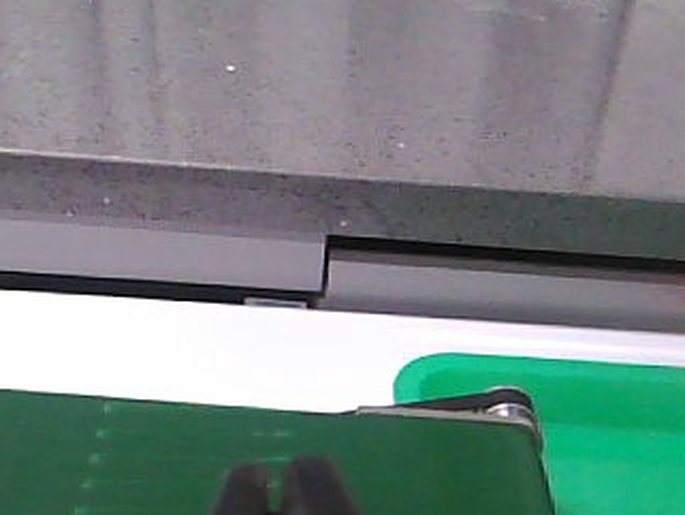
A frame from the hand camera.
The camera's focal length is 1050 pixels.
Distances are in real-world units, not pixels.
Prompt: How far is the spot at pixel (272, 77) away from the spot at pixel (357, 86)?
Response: Best guess: 6.0cm.

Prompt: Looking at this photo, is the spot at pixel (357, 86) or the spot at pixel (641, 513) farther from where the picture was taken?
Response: I think the spot at pixel (357, 86).

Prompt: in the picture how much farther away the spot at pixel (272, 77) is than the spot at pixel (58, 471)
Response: Something like 32.8cm.

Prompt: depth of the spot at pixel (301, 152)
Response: Approximately 62.7cm.

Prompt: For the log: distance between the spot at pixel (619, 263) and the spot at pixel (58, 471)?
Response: 38.8cm

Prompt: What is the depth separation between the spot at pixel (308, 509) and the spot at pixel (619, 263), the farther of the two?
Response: by 56.2cm

